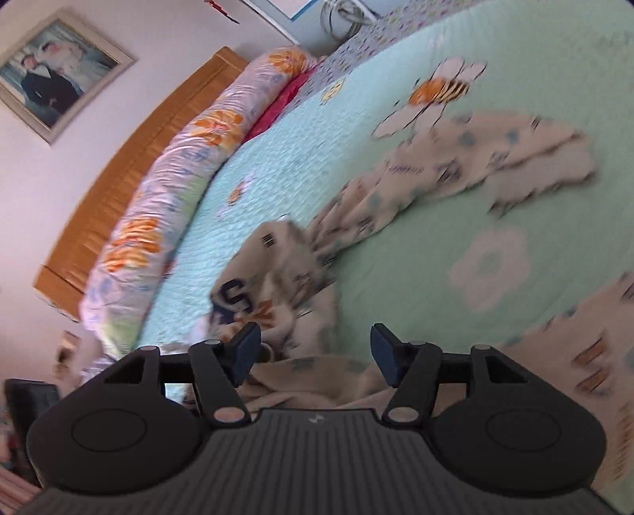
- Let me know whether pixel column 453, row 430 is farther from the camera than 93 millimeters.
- No.
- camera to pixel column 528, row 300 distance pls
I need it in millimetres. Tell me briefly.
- The camera is 127 millimeters from pixel column 528, row 300.
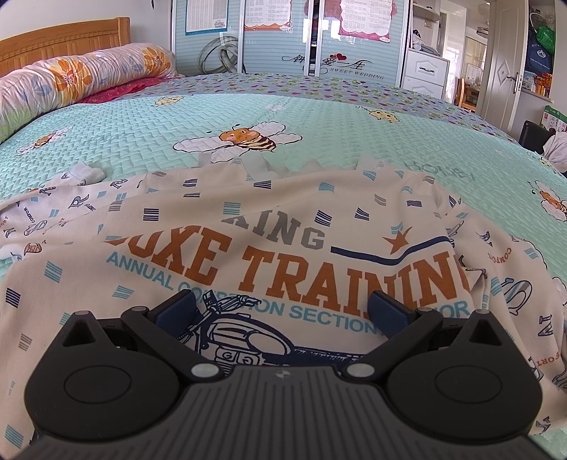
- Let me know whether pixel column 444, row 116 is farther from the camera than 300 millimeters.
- Yes.
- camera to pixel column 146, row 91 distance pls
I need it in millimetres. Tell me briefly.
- The camera is 862 millimeters from pixel column 146, row 91.
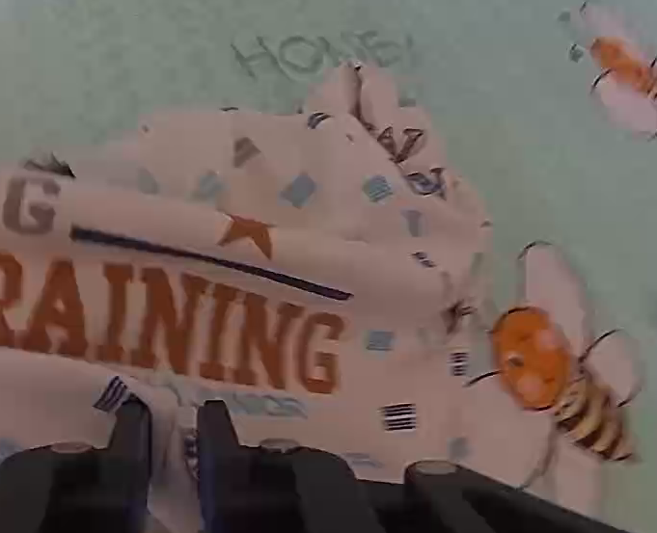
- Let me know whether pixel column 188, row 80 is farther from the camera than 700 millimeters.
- No.
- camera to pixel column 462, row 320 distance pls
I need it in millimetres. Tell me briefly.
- The camera is 307 millimeters from pixel column 462, row 320.
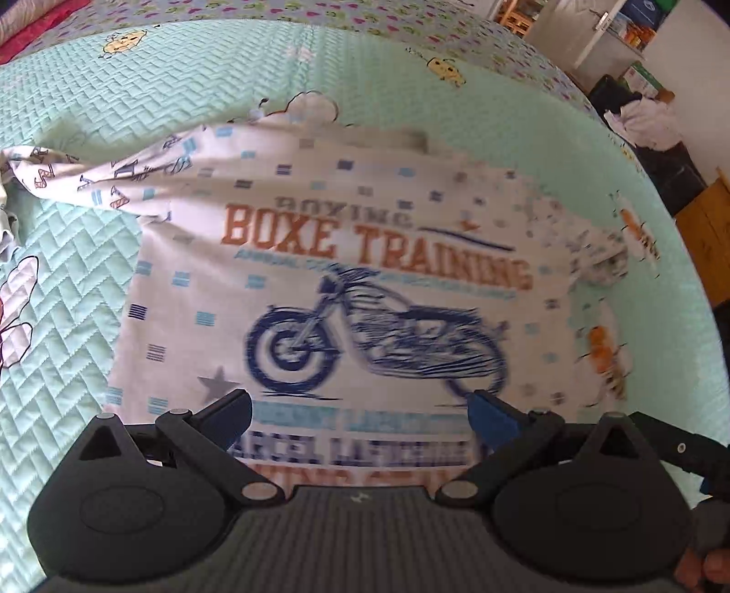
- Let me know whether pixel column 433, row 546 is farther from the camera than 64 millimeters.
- No.
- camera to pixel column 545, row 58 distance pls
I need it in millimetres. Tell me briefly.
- The camera is 809 millimeters from pixel column 545, row 58.
